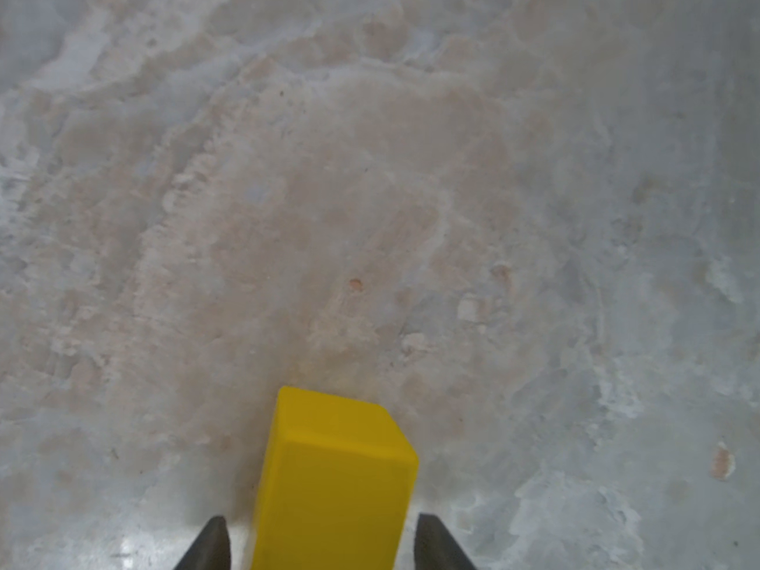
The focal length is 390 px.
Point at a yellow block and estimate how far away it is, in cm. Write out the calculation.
Position in the image: (341, 458)
Edge pixels: (255, 510), (399, 539)
Span in pixels = √((399 − 255)² + (539 − 510)²) = 147 px
Actual span ≈ 2.9 cm
Depth = focal length × actual span / span in pixels = 390 × 2.9 / 147 = 7.7 cm
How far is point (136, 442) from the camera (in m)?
0.099
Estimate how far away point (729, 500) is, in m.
0.122
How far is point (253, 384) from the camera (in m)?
0.101
